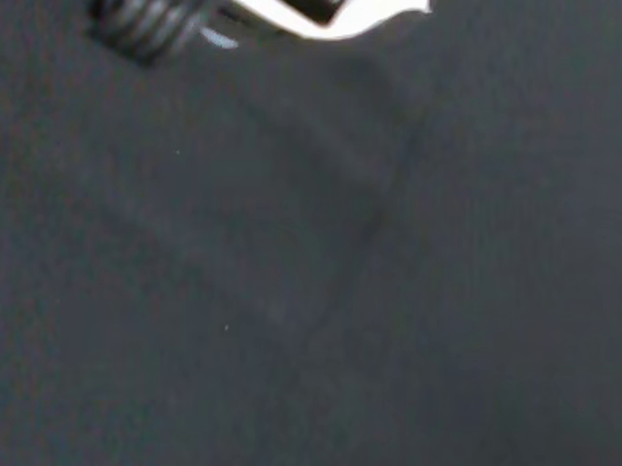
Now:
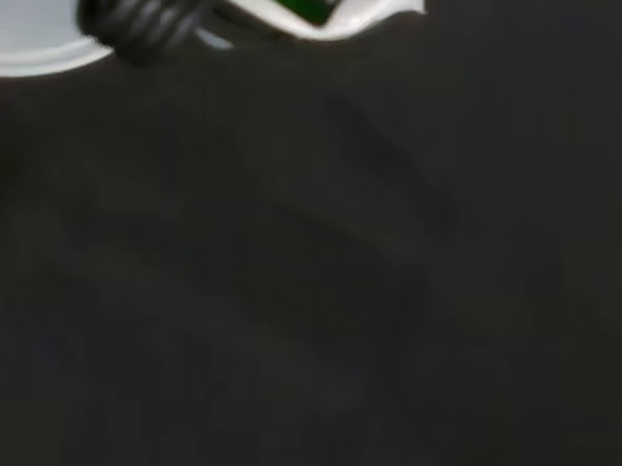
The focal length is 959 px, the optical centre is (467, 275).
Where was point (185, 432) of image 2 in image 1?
[123, 350]
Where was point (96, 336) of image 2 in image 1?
[37, 236]
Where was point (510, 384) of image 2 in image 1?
[466, 339]
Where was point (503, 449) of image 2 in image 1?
[451, 404]
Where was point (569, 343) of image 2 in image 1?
[528, 304]
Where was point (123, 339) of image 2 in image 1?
[66, 243]
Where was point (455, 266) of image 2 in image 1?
[424, 210]
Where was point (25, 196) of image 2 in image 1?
out of view
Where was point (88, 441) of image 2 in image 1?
[18, 349]
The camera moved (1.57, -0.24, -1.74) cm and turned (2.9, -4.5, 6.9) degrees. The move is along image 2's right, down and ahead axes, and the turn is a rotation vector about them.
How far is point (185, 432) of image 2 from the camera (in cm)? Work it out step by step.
In image 1: (123, 350)
Lens distortion: small
With the camera's turn undone = (123, 350) rotated by (-2.9, 4.5, -6.9) degrees = (218, 432)
Shift in x = 218 − 185 = 33 px
Pixels from centre = 218 − 467 = -249 px
Depth = (focal length × move right − pixels from centre × move ahead) / shift = (959 × 1.57 − (-249) × (-1.74)) / 33 = (1505.63 − 433.26) / 33 = 1072.37 / 33 = 32.5 cm
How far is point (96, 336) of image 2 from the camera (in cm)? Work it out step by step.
In image 1: (37, 236)
Lens distortion: small
With the camera's turn undone = (37, 236) rotated by (-2.9, 4.5, -6.9) degrees = (126, 331)
Shift in x = 126 − 96 = 30 px
Pixels from centre = 126 − 467 = -341 px
Depth = (focal length × move right − pixels from centre × move ahead) / shift = (959 × 1.57 − (-341) × (-1.74)) / 30 = (1505.63 − 593.34) / 30 = 912.29 / 30 = 30.4 cm
